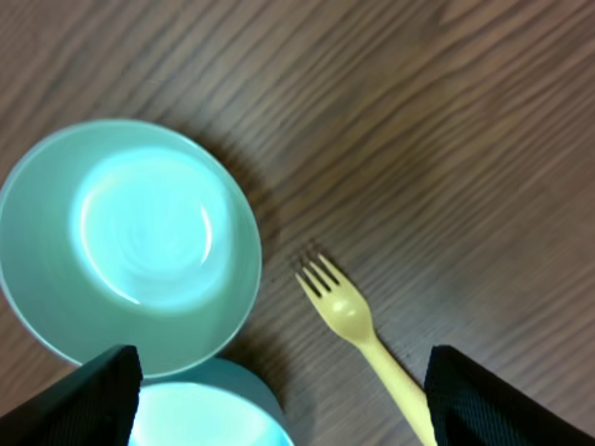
Q: Depth estimate for the yellow fork at pixel (361, 337), please.
A: About 229 mm.
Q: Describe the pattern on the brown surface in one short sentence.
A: It has a wood grain of dark and light streaks.
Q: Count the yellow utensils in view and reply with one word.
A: One
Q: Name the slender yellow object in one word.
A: Fork
Q: Can you estimate how far the blue bowl at pixel (208, 419) is from the yellow fork at pixel (361, 337)?
A: About 108 mm.
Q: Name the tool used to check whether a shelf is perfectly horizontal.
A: A spirit level
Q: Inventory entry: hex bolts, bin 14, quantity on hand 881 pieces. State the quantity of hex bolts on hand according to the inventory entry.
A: 881 pieces
